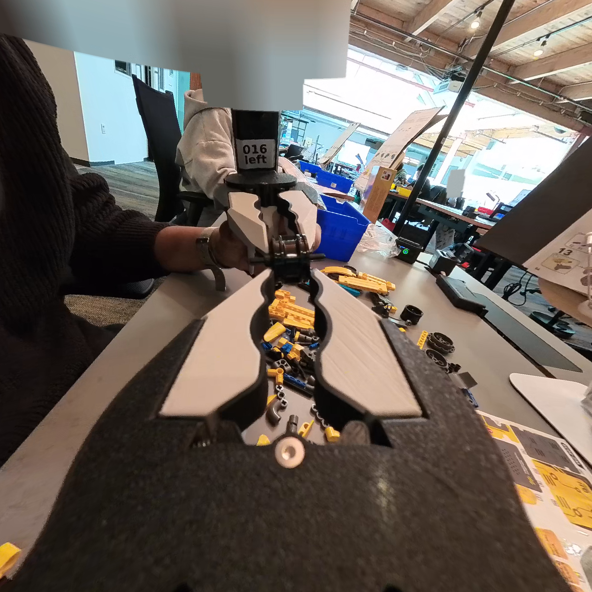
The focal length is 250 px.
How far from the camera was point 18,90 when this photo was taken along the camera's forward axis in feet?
0.66

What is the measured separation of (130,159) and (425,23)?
5.27m

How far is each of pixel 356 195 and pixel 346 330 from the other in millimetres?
4221

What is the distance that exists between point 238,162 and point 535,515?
40.9 cm

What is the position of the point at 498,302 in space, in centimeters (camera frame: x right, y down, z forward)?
(50.8, 1.6, 62.4)

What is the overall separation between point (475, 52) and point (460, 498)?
7.11 meters

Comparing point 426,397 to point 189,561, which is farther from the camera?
point 426,397

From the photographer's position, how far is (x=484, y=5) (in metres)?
3.58

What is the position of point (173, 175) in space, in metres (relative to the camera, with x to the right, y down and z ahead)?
(-0.545, -0.535, 1.101)

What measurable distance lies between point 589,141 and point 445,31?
6498 millimetres

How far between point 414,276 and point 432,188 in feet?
15.04

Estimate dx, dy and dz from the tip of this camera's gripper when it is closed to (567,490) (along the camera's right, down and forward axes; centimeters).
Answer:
(24.5, 19.0, 7.1)

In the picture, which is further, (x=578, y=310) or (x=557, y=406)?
(x=557, y=406)

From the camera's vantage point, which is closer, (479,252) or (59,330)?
(59,330)

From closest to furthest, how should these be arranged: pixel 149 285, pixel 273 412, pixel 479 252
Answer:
pixel 273 412 → pixel 149 285 → pixel 479 252

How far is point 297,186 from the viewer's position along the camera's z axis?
0.810 ft

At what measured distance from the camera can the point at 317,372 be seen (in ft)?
0.25

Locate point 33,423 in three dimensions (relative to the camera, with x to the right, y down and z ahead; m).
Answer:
(-0.217, 0.105, 0.205)

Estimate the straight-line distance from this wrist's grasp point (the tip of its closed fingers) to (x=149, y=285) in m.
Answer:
0.38

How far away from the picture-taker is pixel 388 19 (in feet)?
14.78

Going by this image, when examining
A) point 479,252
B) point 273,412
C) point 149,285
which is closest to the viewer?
point 273,412

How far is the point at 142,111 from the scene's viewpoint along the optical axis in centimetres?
92.2

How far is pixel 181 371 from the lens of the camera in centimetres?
7.4

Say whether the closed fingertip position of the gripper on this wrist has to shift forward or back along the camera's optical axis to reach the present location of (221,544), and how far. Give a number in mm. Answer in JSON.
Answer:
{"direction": "back", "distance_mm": 112}

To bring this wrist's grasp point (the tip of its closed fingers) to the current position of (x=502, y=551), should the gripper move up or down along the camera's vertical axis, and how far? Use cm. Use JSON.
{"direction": "down", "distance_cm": 5.6}

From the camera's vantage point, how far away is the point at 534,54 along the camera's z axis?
4381 millimetres

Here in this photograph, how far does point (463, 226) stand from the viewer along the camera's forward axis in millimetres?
2332
